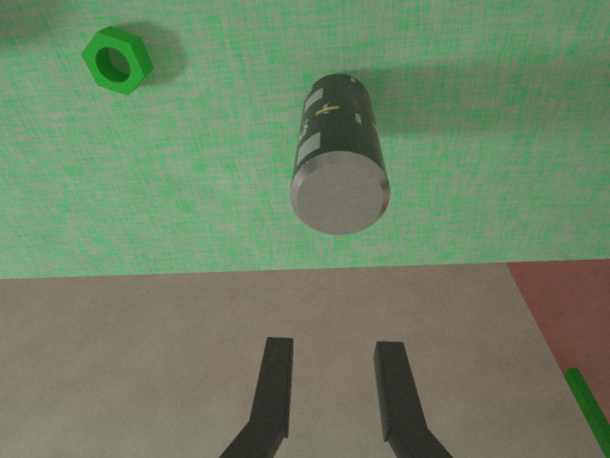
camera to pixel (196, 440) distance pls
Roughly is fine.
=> ~51 cm
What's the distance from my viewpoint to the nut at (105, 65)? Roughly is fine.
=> ~28 cm
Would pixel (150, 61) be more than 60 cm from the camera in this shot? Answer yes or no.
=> no
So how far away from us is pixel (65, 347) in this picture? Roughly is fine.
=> ~66 cm
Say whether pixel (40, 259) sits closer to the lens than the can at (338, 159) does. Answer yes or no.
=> no
